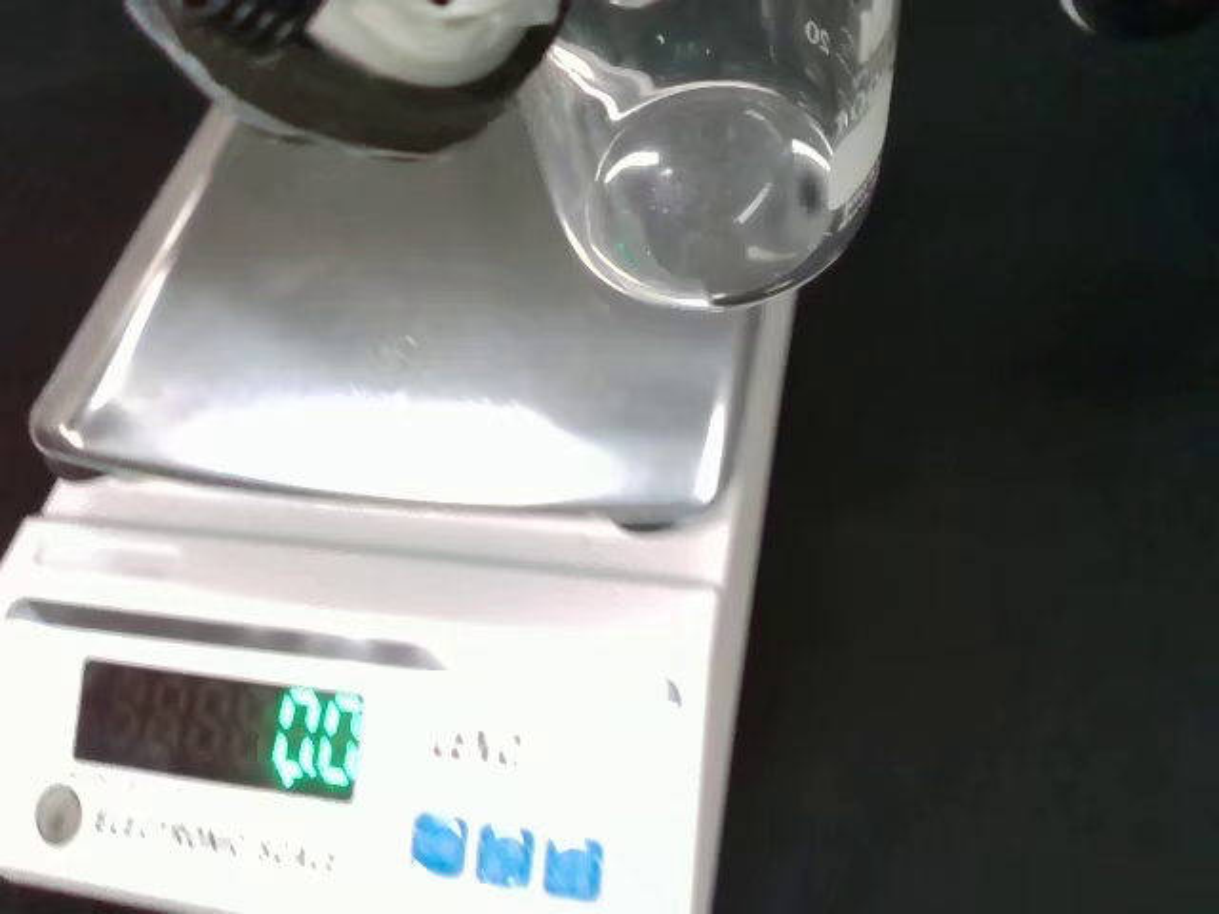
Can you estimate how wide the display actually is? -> 2.4 cm, roughly.
